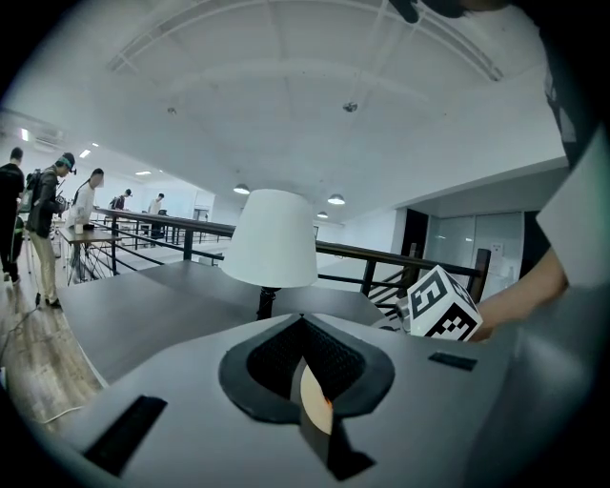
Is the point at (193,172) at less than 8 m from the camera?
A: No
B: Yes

B: Yes

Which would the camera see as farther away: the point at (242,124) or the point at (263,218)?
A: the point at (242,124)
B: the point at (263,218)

A: the point at (242,124)

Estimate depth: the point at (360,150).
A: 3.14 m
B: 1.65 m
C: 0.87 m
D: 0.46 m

A: 3.14 m

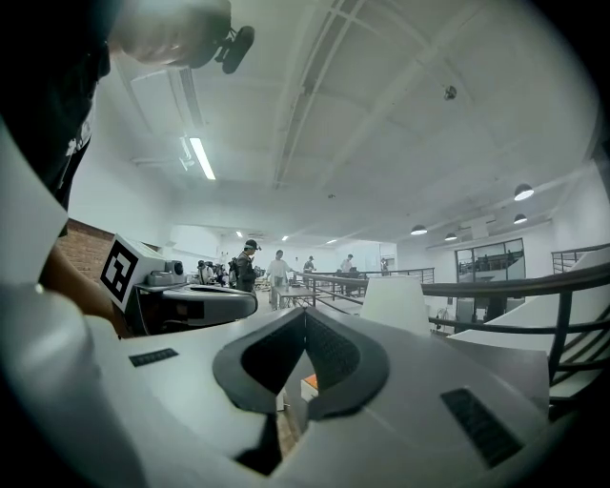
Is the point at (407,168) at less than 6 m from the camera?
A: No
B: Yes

B: Yes

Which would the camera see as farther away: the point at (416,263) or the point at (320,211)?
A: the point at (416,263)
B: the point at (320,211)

A: the point at (416,263)

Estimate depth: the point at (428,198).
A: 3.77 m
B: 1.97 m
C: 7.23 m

A: 3.77 m

